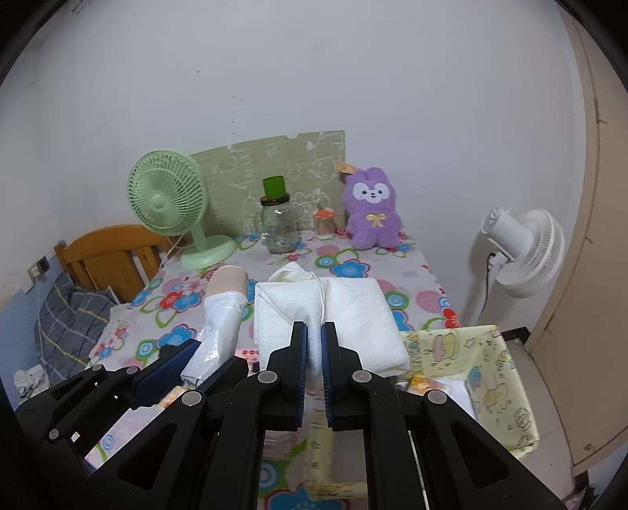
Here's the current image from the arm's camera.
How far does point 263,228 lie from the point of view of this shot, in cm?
57.0 centimetres
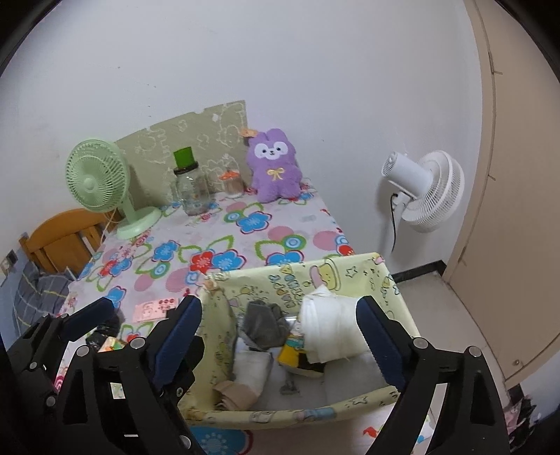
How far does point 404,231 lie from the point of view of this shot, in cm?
90.6 centimetres
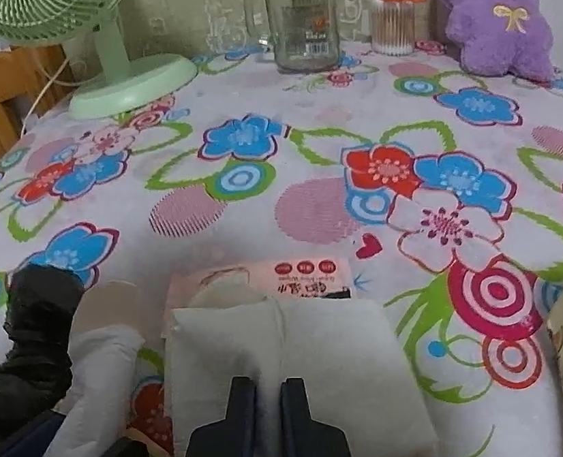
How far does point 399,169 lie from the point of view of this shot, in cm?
27.5 centimetres
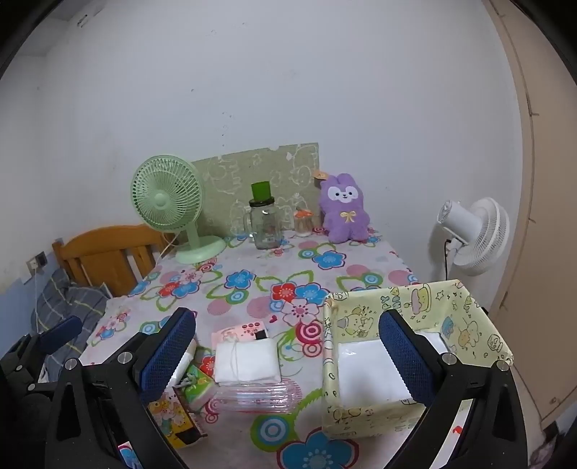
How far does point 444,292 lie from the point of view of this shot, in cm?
23.9 centimetres
